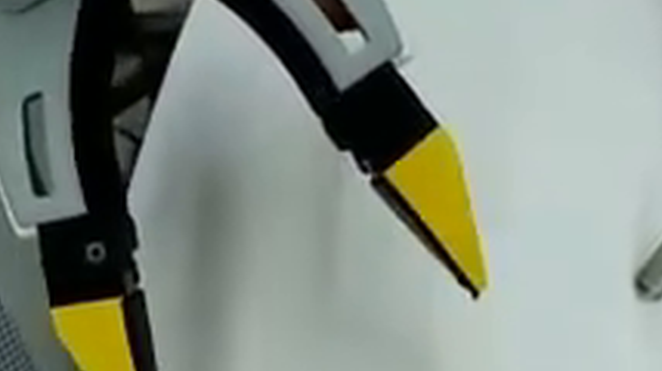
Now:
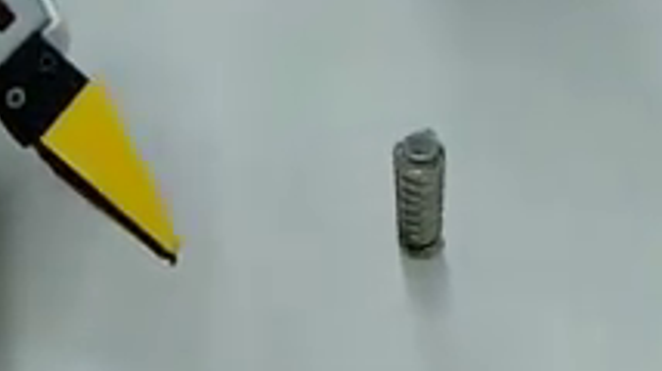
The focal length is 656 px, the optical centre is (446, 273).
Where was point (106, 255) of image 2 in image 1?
[366, 238]
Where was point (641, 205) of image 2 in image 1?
out of view
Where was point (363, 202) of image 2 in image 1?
[604, 242]
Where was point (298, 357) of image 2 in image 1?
[539, 367]
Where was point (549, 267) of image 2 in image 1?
out of view
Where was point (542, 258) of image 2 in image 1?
out of view
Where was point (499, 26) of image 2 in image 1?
out of view
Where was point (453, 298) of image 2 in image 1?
out of view
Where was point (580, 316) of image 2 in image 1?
out of view
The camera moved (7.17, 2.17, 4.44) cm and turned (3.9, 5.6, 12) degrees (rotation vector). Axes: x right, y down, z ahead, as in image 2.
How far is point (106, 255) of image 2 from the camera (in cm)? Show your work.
Same point in image 1: (366, 238)
Lens distortion: too large to triangulate
Estimated depth ≈ 23.5 cm
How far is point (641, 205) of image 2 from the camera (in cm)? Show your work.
Same point in image 1: out of view, so can't triangulate
Estimated depth ≈ 25.3 cm
